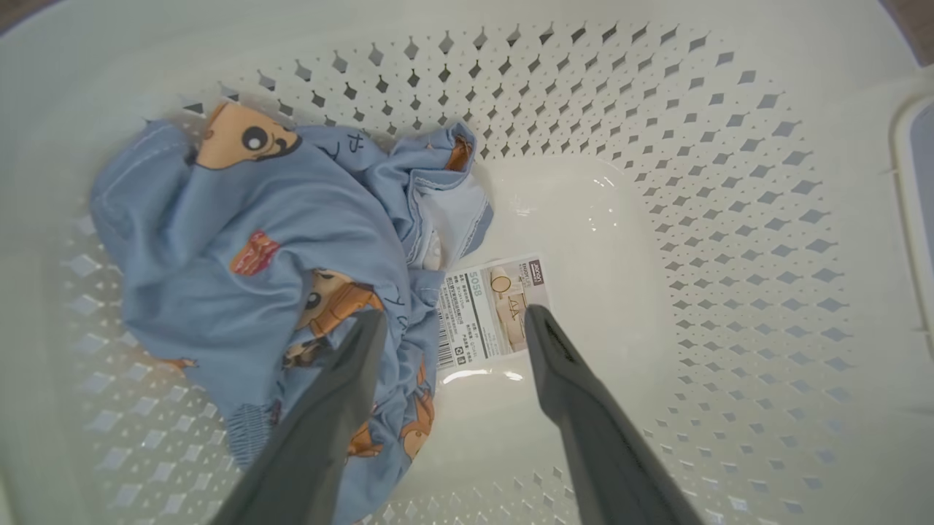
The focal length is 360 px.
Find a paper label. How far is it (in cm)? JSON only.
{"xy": [492, 305], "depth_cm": 21.0}
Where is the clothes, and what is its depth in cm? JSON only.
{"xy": [241, 240], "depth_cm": 12.7}
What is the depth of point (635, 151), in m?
0.193
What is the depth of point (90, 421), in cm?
10.2
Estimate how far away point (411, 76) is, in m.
0.130
